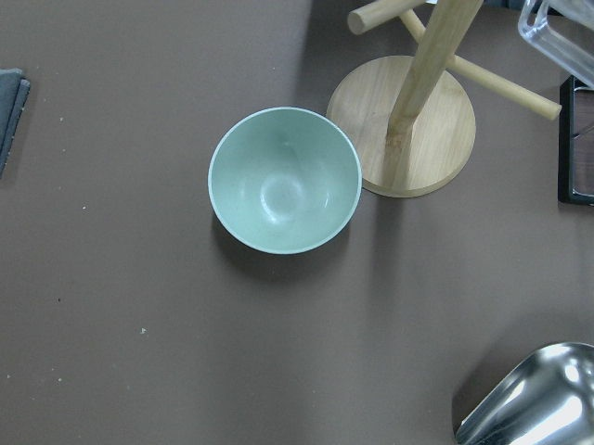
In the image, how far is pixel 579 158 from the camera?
1.392 ft

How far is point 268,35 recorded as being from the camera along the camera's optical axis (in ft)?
1.541

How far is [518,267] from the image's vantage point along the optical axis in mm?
413

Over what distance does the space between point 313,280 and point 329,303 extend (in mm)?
27

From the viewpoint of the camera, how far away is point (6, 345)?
409 mm

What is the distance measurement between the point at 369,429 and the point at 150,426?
19.9 cm

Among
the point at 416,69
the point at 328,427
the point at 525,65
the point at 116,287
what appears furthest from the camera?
the point at 525,65

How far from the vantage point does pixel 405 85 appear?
13.92 inches

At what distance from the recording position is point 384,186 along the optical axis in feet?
1.382

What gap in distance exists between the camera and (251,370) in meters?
0.399

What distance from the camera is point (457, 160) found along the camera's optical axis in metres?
0.425

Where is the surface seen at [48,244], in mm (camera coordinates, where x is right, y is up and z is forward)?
(-249, -23, 428)

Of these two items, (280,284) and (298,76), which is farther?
(298,76)

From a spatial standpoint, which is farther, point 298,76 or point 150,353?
point 298,76

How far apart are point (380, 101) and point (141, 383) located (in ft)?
1.181

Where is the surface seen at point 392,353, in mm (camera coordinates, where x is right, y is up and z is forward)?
(87, -124, 399)

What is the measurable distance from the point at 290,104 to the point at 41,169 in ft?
0.877

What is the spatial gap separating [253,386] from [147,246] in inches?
6.71

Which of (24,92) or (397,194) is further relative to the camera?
(24,92)

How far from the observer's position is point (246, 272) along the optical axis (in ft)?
1.371

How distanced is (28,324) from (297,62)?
378 millimetres

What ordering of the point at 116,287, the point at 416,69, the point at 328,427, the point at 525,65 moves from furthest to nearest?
the point at 525,65, the point at 116,287, the point at 328,427, the point at 416,69

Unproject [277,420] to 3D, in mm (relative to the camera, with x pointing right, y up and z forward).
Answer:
(-18, -181, 390)
